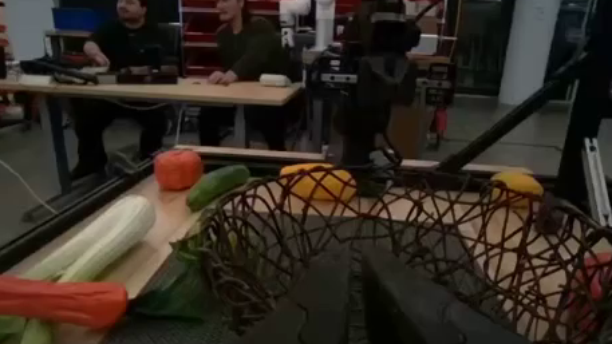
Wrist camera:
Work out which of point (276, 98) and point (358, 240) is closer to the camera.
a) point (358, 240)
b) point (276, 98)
a
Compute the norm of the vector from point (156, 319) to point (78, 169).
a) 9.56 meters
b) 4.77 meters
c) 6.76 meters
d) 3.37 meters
d
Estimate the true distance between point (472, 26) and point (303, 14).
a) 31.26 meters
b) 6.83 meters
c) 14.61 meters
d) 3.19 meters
d
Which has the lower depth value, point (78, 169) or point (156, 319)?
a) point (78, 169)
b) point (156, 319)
b
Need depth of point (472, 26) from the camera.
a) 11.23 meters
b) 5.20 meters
b
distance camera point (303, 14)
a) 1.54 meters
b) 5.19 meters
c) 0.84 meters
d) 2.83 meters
d
